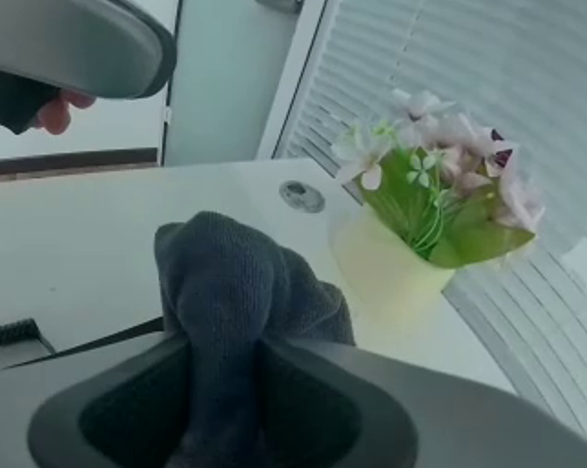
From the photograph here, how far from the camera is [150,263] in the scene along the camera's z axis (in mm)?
227

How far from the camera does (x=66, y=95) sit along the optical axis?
0.08m

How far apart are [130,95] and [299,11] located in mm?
536

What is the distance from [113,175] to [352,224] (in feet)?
0.93

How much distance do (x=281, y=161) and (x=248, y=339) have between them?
37.2 centimetres

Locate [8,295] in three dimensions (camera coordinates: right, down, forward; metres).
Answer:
(-0.217, 0.060, 0.145)

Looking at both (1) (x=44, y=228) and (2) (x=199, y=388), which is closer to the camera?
(2) (x=199, y=388)

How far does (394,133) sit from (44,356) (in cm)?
32.4

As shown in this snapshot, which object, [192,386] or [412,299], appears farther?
[412,299]

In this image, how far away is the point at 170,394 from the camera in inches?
3.31

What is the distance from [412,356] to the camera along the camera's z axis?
27.2 centimetres

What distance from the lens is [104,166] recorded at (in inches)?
49.59

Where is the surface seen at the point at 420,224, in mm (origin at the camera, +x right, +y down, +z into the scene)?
(119, -6, 260)

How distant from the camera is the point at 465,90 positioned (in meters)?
0.30

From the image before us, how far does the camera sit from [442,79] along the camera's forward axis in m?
0.31

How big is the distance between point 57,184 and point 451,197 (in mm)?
402

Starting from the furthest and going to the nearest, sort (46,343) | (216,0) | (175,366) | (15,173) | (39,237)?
(15,173), (216,0), (39,237), (46,343), (175,366)

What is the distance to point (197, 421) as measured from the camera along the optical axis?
96 millimetres

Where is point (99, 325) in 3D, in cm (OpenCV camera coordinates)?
(-14.1, 7.5, 17.2)

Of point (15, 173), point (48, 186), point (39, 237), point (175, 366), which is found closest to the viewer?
point (175, 366)

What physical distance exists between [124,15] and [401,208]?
0.26 meters

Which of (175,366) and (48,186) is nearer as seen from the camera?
(175,366)

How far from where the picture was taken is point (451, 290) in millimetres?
364
